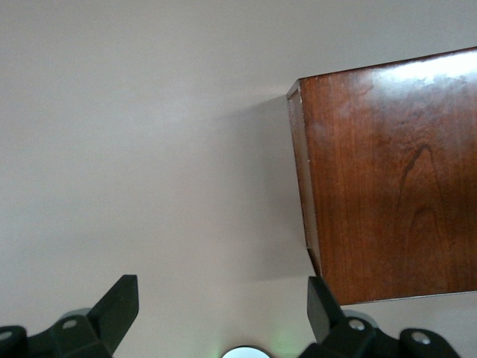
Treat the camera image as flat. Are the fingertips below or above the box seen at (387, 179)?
In the camera image, the fingertips are below the box seen at (387, 179).
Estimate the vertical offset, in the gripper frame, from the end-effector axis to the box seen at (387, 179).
You'd move 4.5 cm up.
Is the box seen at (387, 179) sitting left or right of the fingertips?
Going by the photo, right.
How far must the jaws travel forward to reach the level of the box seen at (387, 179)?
24.2 cm.
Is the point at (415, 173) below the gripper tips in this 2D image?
No.
